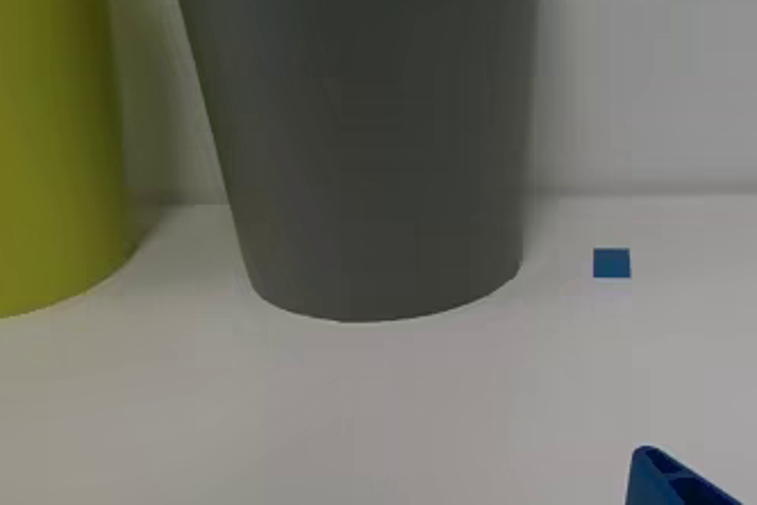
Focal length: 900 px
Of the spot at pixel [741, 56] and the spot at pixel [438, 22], the spot at pixel [741, 56] is lower.
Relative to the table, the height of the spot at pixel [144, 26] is 0.129 metres.
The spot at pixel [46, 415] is 0.000 metres above the table.
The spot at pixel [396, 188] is 0.071 metres above the table.
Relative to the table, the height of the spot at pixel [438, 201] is 0.061 metres.
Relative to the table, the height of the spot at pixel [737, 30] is 0.100 metres.
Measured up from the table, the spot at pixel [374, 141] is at 0.095 metres.
